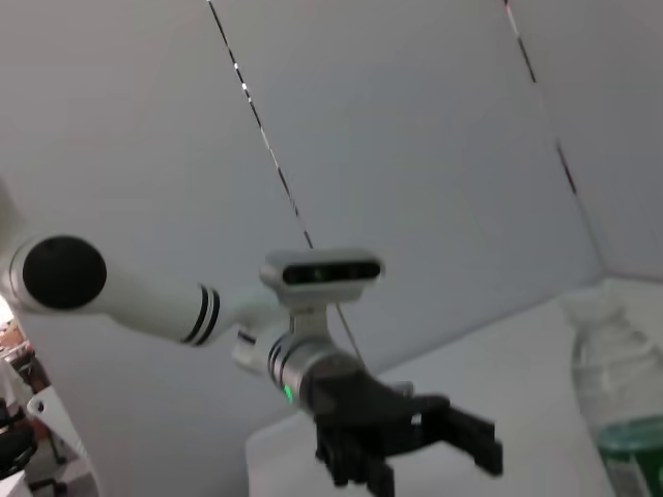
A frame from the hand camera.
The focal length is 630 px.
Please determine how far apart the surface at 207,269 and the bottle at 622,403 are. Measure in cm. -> 63
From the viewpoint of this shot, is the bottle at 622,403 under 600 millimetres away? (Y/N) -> Y
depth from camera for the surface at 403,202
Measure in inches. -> 36
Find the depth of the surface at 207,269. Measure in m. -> 0.89
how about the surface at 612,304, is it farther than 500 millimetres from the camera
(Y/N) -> N
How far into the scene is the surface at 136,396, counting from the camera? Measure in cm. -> 89
